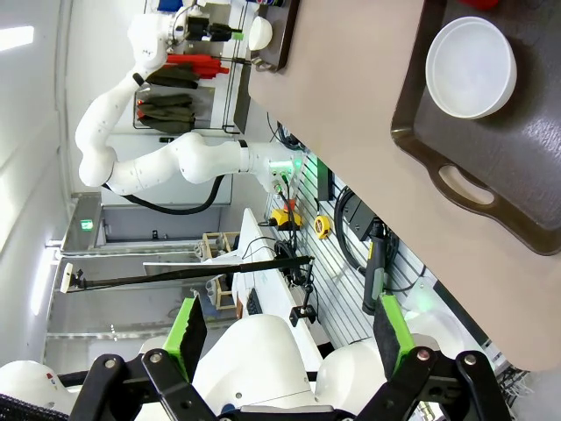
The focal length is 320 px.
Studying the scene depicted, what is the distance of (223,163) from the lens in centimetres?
100.0

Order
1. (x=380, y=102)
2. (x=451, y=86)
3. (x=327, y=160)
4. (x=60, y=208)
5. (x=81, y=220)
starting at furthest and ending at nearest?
(x=81, y=220) → (x=60, y=208) → (x=327, y=160) → (x=380, y=102) → (x=451, y=86)

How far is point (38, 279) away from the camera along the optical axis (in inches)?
100.49

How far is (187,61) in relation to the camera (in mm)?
3386

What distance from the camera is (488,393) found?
0.07 meters

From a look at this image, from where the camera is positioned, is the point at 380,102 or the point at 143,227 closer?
the point at 380,102

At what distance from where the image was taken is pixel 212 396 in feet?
1.29

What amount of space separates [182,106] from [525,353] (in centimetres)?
412.3

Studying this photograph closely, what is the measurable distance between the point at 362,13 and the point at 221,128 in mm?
3842

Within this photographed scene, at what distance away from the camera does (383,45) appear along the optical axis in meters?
0.45

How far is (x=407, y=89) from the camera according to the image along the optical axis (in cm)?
39.0

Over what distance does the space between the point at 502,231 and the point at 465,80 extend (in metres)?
0.18

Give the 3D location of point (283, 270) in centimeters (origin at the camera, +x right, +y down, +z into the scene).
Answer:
(0.9, 19.5, 113.7)

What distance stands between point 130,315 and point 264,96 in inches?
114.16

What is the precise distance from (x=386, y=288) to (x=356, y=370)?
1.009 ft

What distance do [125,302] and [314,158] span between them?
2.95m

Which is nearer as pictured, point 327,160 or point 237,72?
point 327,160

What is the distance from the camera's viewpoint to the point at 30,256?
2.45 meters

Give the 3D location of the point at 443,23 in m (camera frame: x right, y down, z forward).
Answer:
(0.218, -0.258, 0.330)

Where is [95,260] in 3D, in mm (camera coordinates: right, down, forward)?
(-2184, 513, 3295)

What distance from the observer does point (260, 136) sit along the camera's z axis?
11.614 ft

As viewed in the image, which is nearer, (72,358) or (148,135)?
(72,358)

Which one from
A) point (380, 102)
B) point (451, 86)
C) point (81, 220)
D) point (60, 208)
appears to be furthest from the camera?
point (81, 220)
